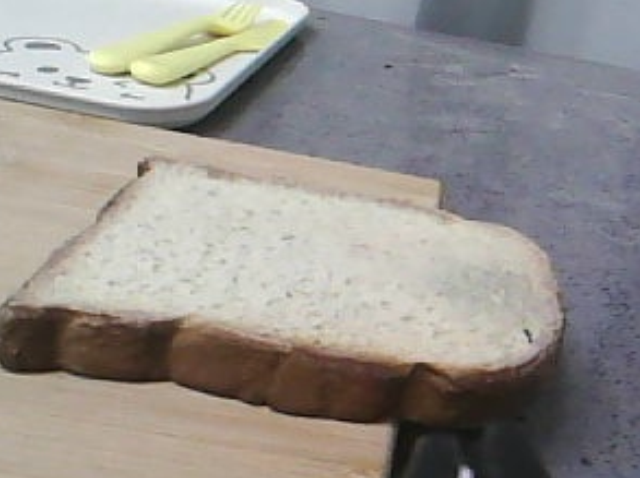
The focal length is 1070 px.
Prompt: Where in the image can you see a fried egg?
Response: Not in view

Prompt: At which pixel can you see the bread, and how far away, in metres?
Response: (298, 291), 0.292 meters

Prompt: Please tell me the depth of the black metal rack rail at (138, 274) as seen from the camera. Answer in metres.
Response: No black metal rack rail in view

